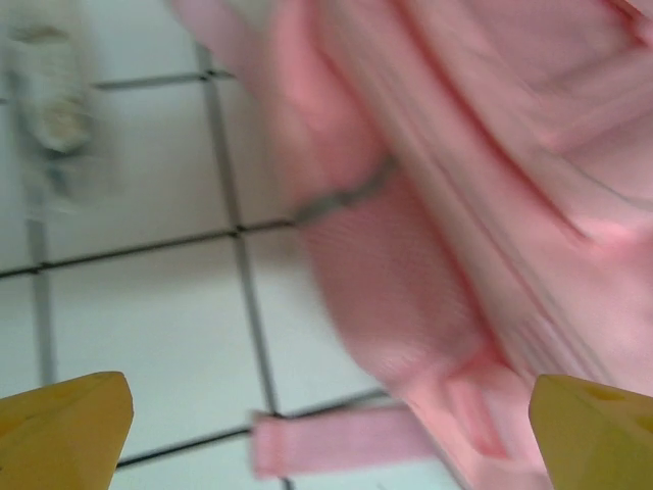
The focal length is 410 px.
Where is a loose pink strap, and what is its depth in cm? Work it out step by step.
Position in the image: (347, 439)
Endpoints: (339, 411), (345, 469)
Apparent span = √((345 − 339)² + (469 − 411)²) = 58 px
Actual span ≈ 2.7 cm
Depth = focal length × actual span / apparent span = 410 × 2.7 / 58 = 19.1 cm
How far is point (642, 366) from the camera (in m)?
0.12
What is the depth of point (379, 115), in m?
0.15
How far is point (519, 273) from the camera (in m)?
0.13
